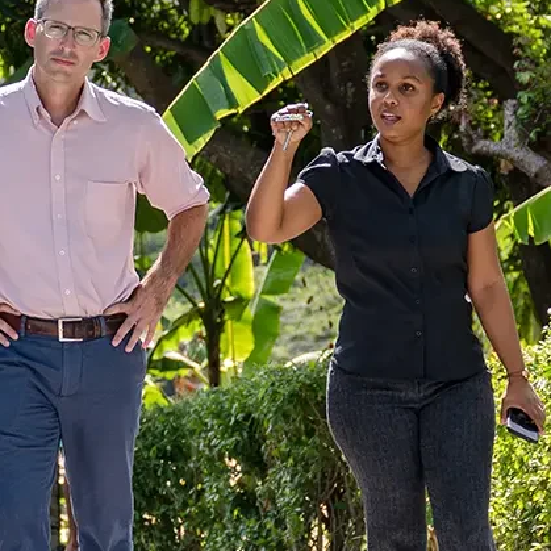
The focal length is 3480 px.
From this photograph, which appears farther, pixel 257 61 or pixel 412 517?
pixel 257 61

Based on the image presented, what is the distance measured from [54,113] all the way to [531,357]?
3483 millimetres

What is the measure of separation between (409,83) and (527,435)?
101cm

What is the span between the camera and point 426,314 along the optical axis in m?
9.30

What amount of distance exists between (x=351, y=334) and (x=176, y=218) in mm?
685

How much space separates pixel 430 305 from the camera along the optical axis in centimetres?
932

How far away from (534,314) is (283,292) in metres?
3.33

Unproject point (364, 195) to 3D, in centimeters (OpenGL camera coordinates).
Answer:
(24, 22, -942)

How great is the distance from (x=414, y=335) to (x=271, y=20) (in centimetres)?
630

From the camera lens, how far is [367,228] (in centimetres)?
937

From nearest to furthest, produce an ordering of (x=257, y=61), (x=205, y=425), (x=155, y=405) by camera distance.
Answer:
1. (x=257, y=61)
2. (x=205, y=425)
3. (x=155, y=405)

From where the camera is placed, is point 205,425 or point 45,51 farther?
point 205,425

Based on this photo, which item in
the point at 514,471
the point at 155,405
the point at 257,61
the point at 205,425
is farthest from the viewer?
the point at 155,405

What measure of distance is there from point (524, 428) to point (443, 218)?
2.12 ft

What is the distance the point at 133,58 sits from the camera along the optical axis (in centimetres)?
2535

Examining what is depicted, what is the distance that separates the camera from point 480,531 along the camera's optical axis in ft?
30.7

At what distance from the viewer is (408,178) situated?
9.53 meters

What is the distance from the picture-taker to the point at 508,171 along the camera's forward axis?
23.9 metres

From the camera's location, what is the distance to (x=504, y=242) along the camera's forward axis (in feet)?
79.4

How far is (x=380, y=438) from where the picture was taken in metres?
9.36

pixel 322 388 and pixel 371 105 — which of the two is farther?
pixel 322 388

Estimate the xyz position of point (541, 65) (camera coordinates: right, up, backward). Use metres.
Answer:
(1.65, 1.31, -21.68)

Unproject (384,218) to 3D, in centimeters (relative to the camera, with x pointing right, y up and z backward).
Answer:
(29, 15, -935)
